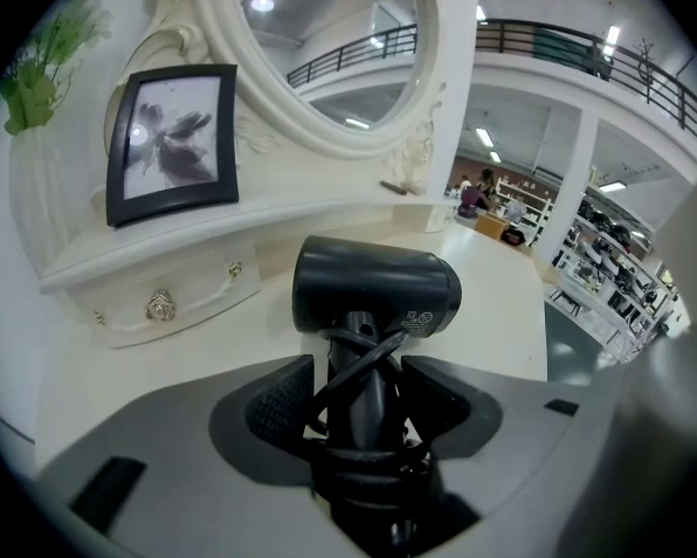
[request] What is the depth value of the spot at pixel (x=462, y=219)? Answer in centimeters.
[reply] It's 217.8 centimeters away.
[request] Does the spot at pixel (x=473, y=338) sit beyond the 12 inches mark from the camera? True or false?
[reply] False
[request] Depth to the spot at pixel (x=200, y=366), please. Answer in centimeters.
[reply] It's about 10.7 centimeters away.
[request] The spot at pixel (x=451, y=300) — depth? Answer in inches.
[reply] Roughly 4.7 inches.
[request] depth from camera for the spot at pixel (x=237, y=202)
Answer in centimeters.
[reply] Looks like 12.9 centimeters.
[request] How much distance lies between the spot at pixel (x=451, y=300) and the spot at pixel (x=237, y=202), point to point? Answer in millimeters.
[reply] Straight line: 188 millimeters.
